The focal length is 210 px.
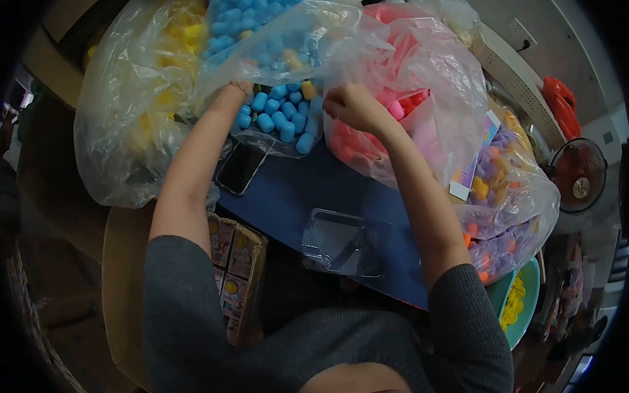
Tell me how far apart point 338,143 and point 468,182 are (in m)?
0.350

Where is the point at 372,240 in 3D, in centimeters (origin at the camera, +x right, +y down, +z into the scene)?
(13.0, 9.9, 45.4)

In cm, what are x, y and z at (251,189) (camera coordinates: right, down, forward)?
(-13.5, -1.6, 43.8)

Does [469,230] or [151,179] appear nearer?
[151,179]

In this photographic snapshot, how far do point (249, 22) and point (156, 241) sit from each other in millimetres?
480

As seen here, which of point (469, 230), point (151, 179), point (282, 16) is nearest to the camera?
point (282, 16)

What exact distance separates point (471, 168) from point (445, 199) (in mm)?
258

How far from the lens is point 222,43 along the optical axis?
36.3cm

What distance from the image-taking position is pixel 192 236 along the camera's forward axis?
231 millimetres

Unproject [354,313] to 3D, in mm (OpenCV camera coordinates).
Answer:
(66, 193, 305)

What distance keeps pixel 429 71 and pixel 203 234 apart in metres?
0.391

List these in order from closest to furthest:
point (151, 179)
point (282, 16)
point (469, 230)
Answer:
point (282, 16) < point (151, 179) < point (469, 230)

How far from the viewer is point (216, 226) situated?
72.3 centimetres

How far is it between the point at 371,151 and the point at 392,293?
0.336 metres

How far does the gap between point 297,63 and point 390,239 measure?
0.458 meters

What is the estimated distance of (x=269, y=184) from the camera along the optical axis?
1.450 feet

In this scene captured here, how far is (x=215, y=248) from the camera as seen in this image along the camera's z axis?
0.716 meters

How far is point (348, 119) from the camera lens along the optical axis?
294 millimetres

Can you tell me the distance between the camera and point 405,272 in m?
0.451

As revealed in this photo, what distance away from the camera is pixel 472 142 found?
25.5cm

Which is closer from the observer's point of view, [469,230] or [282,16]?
[282,16]

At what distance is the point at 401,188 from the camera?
30.7 centimetres
